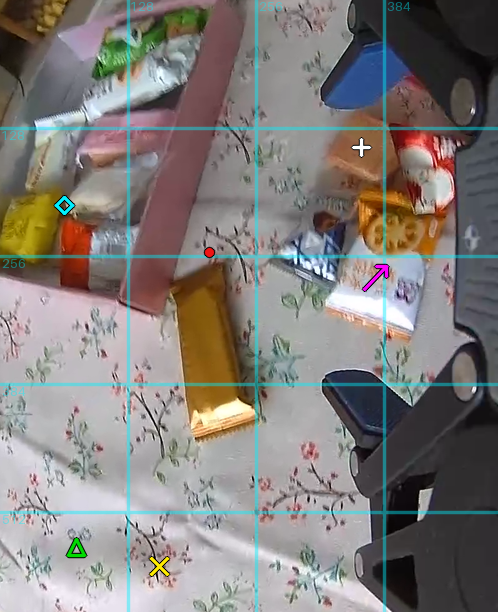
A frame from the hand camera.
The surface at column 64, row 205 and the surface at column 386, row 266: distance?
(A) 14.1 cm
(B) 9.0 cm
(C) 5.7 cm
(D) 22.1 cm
D
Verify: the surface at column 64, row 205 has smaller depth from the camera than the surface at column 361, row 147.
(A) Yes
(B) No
B
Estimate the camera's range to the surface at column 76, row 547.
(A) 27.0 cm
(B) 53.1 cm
A
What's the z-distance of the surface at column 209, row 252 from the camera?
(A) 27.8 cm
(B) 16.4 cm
A
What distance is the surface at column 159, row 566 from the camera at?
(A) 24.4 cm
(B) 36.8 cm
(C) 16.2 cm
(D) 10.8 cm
A
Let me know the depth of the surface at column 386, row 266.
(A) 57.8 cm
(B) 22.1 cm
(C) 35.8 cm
B
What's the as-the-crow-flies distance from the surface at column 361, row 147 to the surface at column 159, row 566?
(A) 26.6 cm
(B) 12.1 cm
A
